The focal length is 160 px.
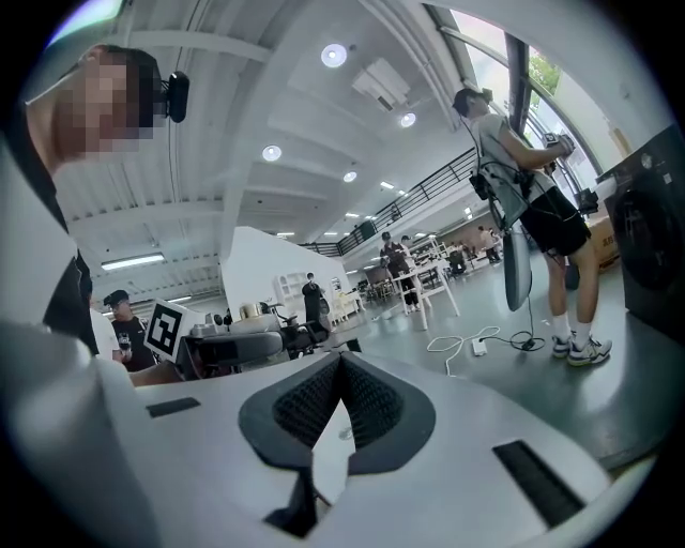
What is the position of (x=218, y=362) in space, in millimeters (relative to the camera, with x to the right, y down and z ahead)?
(-133, 99, 137)

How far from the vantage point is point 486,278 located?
115.37 inches

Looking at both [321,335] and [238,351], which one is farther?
[321,335]

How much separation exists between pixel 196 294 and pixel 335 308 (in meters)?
4.82

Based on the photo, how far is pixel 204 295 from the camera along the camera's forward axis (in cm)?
455.2

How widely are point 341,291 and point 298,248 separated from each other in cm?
220.6

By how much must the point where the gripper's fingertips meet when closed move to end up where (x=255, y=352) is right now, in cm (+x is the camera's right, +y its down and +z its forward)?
(-8.9, 3.8, 5.1)

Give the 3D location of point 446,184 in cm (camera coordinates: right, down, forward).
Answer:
(375.9, -310.5, 471.7)

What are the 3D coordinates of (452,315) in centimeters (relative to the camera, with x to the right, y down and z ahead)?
(156.0, 61.2, 196.3)

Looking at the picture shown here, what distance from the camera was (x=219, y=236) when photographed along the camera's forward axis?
2.44 metres

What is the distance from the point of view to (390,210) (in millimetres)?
6557

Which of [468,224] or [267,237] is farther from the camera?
[468,224]

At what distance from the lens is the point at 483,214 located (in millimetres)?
5956

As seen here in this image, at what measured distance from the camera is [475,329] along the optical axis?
1.30 m

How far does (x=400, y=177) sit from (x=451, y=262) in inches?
163.97

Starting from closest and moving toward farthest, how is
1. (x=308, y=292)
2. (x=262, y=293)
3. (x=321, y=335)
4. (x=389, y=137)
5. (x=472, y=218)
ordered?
(x=321, y=335), (x=308, y=292), (x=262, y=293), (x=389, y=137), (x=472, y=218)

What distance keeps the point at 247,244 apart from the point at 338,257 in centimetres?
511.8

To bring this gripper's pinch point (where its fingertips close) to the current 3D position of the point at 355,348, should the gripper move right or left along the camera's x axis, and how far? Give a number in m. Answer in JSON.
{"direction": "right", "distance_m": 0.058}

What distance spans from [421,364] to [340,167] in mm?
7035

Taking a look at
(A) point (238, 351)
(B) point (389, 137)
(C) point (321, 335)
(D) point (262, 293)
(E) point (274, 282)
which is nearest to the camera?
(A) point (238, 351)

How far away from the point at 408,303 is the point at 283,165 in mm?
5842

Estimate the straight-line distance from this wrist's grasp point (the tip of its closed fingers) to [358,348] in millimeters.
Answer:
482

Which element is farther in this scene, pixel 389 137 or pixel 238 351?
pixel 389 137

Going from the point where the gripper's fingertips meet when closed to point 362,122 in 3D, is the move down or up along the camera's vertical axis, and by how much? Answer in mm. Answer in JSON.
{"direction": "up", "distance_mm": 4969}

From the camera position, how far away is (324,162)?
545.8 cm

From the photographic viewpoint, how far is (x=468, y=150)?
3.76 metres

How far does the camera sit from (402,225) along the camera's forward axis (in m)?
6.11
